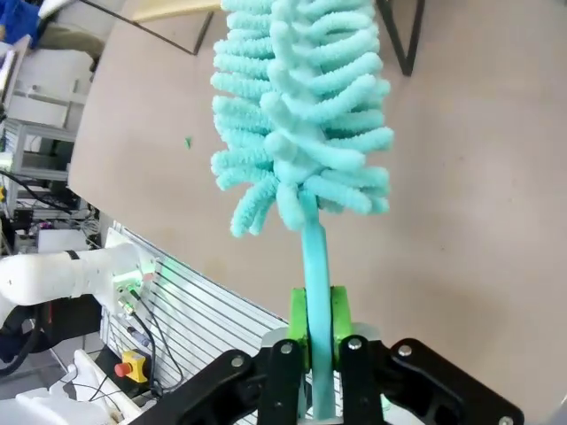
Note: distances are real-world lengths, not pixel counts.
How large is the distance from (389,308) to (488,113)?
0.277 m

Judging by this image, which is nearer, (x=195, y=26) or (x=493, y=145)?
(x=493, y=145)

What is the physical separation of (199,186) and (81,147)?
1.509 feet

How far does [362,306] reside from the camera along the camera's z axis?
0.400 metres

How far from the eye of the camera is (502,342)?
312 mm

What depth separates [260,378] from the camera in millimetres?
98

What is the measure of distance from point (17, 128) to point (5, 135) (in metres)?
0.253

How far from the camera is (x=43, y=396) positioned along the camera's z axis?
670 millimetres

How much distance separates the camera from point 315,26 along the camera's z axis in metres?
0.114

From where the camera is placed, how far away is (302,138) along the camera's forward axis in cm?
11.3

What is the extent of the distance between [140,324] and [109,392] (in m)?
0.240

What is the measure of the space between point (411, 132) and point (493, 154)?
109 mm

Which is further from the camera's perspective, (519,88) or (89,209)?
(89,209)

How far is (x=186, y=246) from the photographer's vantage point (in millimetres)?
540

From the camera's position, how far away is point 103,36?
1982mm

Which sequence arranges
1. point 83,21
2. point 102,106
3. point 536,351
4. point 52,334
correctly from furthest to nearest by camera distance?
point 83,21, point 52,334, point 102,106, point 536,351

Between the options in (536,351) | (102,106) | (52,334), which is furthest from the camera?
(52,334)

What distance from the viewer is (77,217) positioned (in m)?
1.936

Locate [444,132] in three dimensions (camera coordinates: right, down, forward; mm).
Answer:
(206, -109, 349)

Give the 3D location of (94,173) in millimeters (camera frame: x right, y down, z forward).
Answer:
(-441, -114, 691)

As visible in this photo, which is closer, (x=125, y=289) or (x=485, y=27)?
(x=485, y=27)

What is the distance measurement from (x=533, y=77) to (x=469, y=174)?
0.551 feet

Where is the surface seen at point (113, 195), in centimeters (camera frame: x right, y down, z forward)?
(-35.7, -5.7, 64.5)
